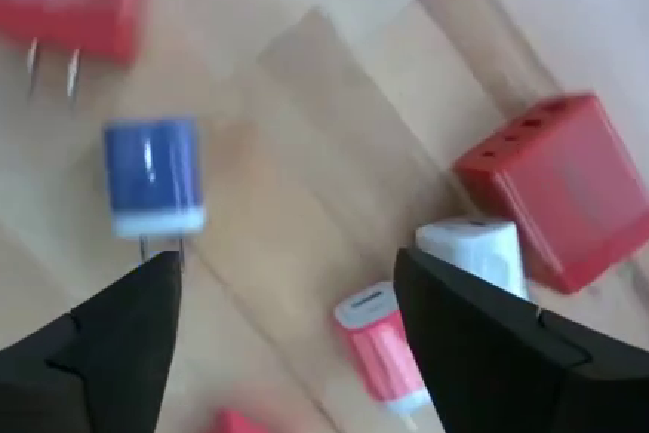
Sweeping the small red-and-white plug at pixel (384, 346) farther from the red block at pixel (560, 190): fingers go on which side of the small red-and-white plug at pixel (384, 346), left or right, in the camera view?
right
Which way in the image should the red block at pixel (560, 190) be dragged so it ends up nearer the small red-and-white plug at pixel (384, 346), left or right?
left
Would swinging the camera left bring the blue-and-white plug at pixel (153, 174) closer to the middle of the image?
yes
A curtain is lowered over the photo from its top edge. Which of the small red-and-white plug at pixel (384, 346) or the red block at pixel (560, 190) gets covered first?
the red block
